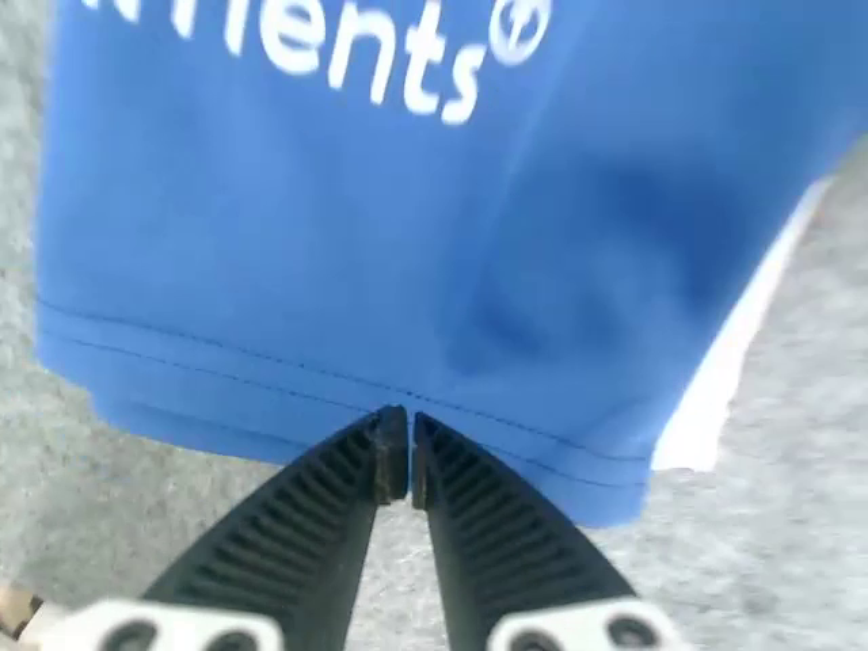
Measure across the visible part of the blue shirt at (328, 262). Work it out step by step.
Actual span ≈ 15.1 cm
Edge pixels: (37, 262), (757, 262)
Span in the image = 757 − 37 = 720 px
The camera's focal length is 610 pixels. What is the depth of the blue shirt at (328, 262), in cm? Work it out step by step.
Distance = focal length × actual span ÷ span in the image = 610 × 15.1 ÷ 720 = 12.8 cm
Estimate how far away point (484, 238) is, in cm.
13.4
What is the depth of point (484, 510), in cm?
10.1
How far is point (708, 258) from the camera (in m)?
0.130
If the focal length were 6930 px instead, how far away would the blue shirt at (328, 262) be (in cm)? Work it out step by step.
Distance = focal length × actual span ÷ span in the image = 6930 × 15.1 ÷ 720 = 145.3 cm
